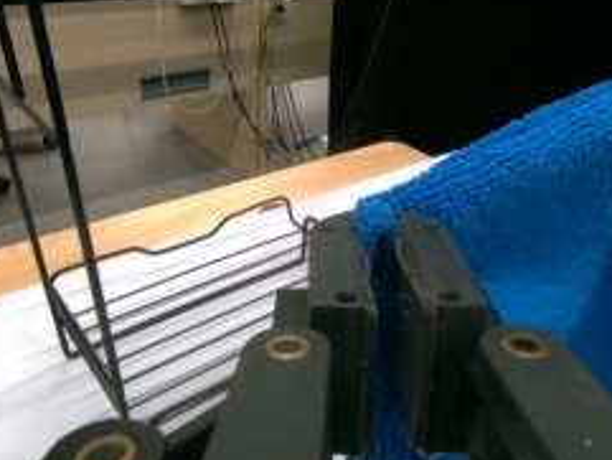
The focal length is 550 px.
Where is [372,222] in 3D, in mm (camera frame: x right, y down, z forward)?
(13, -1, 106)

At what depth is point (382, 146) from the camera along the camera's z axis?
2.316 feet

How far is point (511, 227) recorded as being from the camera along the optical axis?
0.13 meters

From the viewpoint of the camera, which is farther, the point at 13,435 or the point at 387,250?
the point at 13,435

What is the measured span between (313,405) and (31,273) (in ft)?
1.52

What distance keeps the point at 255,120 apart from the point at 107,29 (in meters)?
0.52

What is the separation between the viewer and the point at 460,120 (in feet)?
5.22

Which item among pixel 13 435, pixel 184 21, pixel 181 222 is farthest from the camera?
pixel 184 21

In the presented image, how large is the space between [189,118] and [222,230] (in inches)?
65.81

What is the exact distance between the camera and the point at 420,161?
0.67m

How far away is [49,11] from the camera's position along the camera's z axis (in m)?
1.29

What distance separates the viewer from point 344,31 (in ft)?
4.84

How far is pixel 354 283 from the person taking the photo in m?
0.09

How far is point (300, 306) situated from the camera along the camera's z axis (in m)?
0.09

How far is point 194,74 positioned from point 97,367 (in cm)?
138.8

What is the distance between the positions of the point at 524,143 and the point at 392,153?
0.56 metres

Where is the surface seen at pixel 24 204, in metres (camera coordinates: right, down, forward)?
(-0.155, -0.014, 0.306)

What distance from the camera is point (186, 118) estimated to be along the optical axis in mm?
2108

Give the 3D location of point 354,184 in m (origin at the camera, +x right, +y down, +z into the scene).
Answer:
(0.054, -0.051, 0.611)

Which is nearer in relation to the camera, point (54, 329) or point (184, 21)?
point (54, 329)

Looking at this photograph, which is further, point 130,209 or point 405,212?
point 130,209

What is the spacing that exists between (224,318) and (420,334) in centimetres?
33.4

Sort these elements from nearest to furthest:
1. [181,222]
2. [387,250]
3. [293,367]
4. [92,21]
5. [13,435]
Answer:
[293,367] < [387,250] < [13,435] < [181,222] < [92,21]
